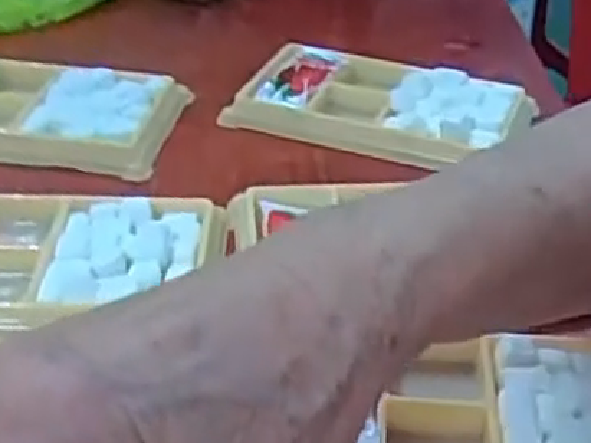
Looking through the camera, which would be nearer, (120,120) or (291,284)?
(291,284)

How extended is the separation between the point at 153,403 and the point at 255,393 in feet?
0.067

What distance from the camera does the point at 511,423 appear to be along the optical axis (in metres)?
0.298

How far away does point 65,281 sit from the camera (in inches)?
13.82

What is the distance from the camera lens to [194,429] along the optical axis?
18.7cm

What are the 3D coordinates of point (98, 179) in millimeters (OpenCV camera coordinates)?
(-85, -19, 426)

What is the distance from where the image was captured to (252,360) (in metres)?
0.196

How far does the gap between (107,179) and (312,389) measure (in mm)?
248

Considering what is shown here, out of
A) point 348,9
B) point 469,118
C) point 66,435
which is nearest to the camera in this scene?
point 66,435

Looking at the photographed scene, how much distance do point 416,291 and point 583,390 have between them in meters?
0.116

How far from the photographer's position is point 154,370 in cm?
18.9

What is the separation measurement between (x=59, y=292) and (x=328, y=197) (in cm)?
11.5

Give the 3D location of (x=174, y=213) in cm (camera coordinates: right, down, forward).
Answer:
(-4.7, -0.3, 38.2)

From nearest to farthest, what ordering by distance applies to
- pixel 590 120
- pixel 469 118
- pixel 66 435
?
1. pixel 66 435
2. pixel 590 120
3. pixel 469 118

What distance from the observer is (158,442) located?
184 mm

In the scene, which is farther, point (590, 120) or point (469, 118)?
point (469, 118)

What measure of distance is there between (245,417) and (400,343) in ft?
0.134

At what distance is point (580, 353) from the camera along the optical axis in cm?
32.1

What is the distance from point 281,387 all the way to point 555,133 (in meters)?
0.121

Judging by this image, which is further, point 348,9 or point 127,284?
point 348,9

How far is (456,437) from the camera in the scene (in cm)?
30.5

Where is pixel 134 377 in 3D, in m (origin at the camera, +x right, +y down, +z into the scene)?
(-0.030, 0.029, 0.187)

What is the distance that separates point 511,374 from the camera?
0.313 meters
